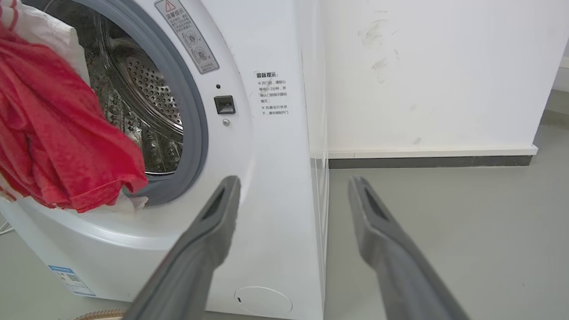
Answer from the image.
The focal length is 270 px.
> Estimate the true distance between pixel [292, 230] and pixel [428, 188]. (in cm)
That's roughly 65.1 cm.
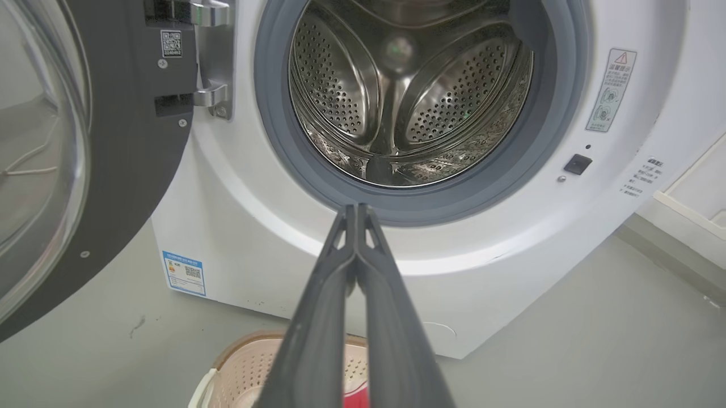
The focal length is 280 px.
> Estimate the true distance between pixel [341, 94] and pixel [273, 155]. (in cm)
That's roughly 39.5 cm.
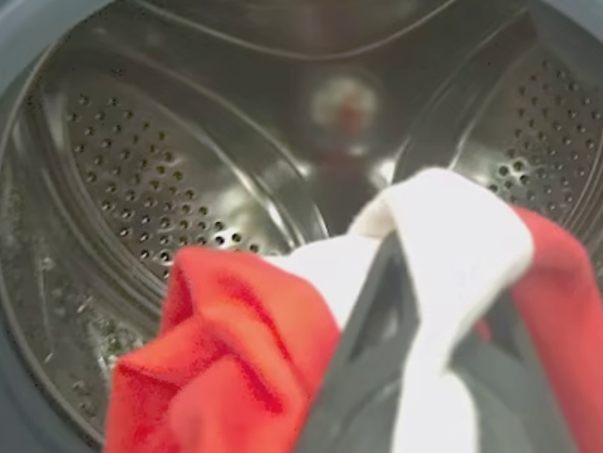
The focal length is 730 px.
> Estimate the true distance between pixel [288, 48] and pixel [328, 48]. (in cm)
That's roughly 3.2 cm.
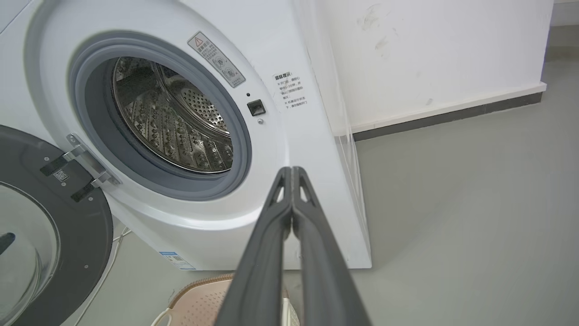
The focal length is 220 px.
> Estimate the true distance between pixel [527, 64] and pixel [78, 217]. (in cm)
That's roughly 133.9 cm.
